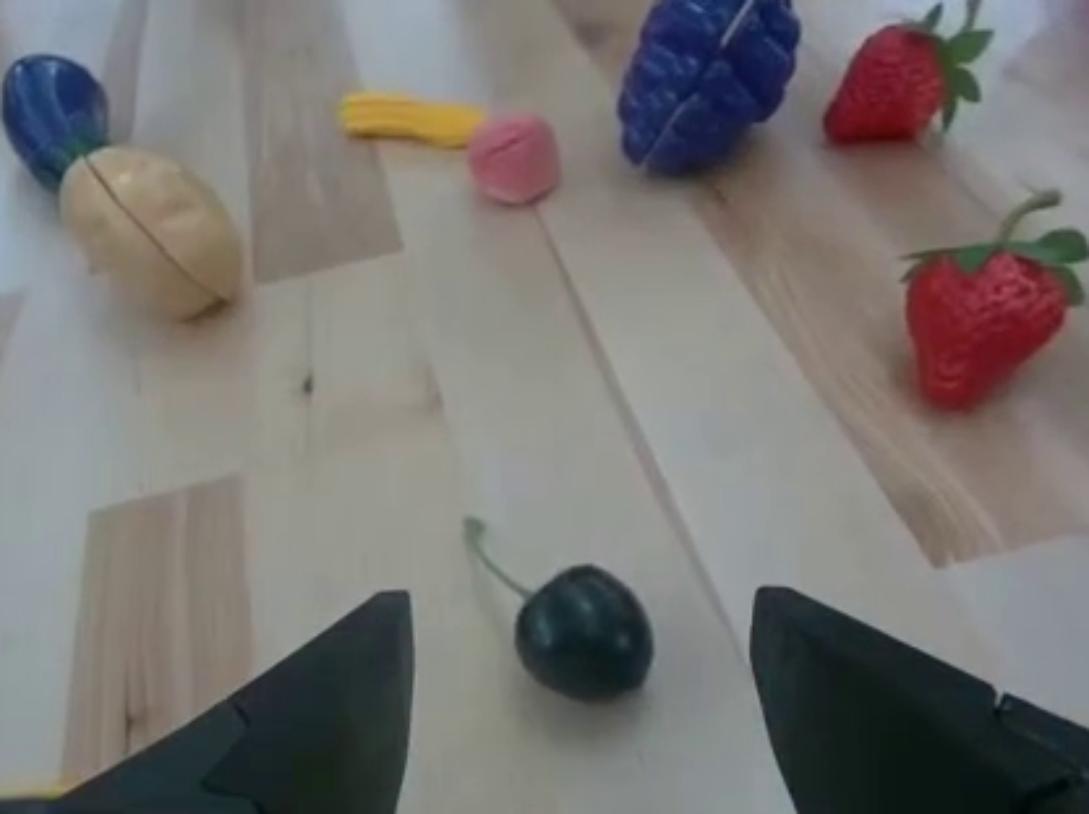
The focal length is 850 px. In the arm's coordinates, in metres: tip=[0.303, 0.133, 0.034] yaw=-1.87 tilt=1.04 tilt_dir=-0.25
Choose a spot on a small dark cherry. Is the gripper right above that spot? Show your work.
Small dark cherry: at (578, 630)
Going straight down, the gripper lands at: (591, 775)
Error right in the image ≈ -0.001 m
Error up in the image ≈ 0.019 m
Image right, in the arm's axes = (cos(yaw), sin(yaw)) = (cos(-1.87), sin(-1.87)) = (-0.295, -0.956)
Image up, in the arm's axes = (-sin(yaw), cos(yaw)) = (0.956, -0.295)
Move = error right · image right + error up · image up = -0.001 · (-0.295, -0.956) + 0.019 · (0.956, -0.295) = (0.018, -0.005) m
Target = tip + move = (0.303, 0.133) + (0.018, -0.005) = (0.321, 0.128) m
Distance to move = √(0.018² + (-0.005)²) = 0.019 m
Lined up (within 0.02 m)? 0.019 < 0.02, so yes
